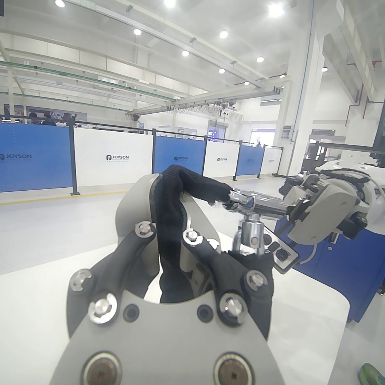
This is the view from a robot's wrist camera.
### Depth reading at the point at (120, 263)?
I'd say 7cm.

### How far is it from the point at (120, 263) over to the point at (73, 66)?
Close to 674cm.

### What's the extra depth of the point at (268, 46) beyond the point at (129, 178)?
The point at (268, 46) is 156cm farther back.

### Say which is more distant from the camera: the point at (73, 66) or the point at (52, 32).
Probably the point at (73, 66).

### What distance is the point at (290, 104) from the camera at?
486cm from the camera.

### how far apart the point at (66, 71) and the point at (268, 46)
About 587cm, straight-line.

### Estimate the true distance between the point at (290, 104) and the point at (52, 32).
Around 623cm, point to point.

